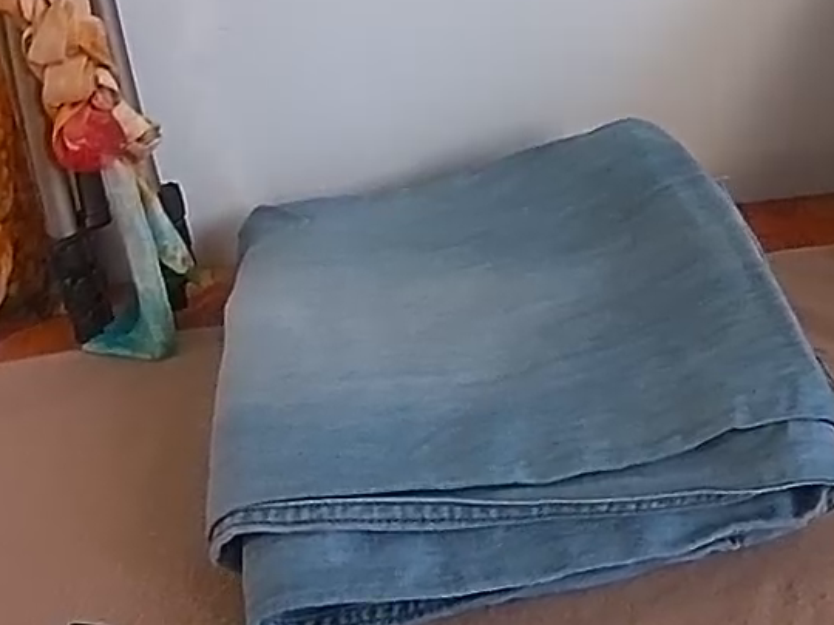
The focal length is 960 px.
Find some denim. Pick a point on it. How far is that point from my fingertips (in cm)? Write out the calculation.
Where the fingertips would meet: at (531, 617), depth: about 12.9 cm
Denim: at (544, 368), depth: about 39.3 cm
Forward = object depth - fingertip depth = 39.3 - 12.9 = 26.4 cm
Right of the fingertips: about 0.7 cm
Down from the fingertips: about -3.1 cm
Straight-line distance = sqrt(forward^2 + right^2 + down^2) = sqrt(26.4^2 + 0.7^2 + (-3.1)^2) = 26.6 cm
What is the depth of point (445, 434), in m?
0.365
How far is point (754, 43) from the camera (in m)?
0.572
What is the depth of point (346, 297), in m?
0.433
